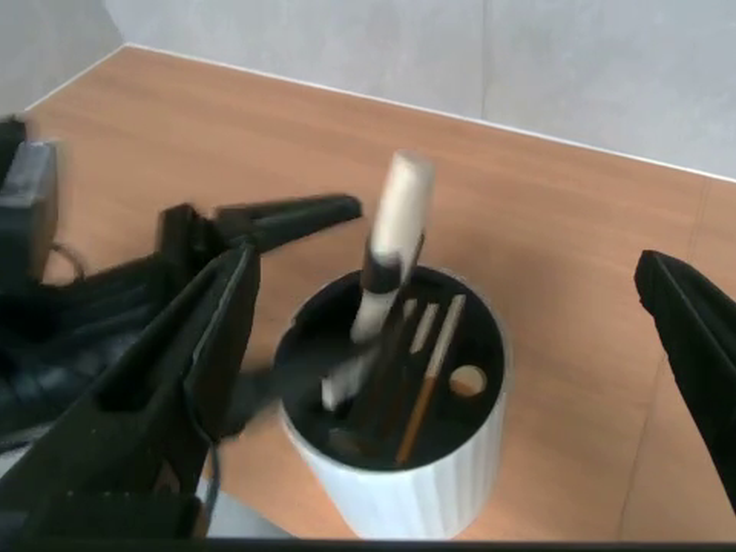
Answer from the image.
<question>Tell me the distance from the viewpoint to pixel (718,101). Report lengths in millimeters.</question>
<answer>That's 518 mm.</answer>
<question>Tell me the distance from the viewpoint to pixel (338,411). Report lengths in millimeters.</question>
<answer>That's 312 mm.</answer>
<question>Tell me the distance from the viewpoint to pixel (719,111). Report lengths in millimeters.</question>
<answer>That's 523 mm.</answer>
<question>Tell me the distance from the viewpoint to pixel (598,213). Report lengths in millimeters.</question>
<answer>That's 627 mm.</answer>
<question>Tell me the distance from the viewpoint to pixel (528,515). Report lengths in millimeters.</question>
<answer>That's 420 mm.</answer>
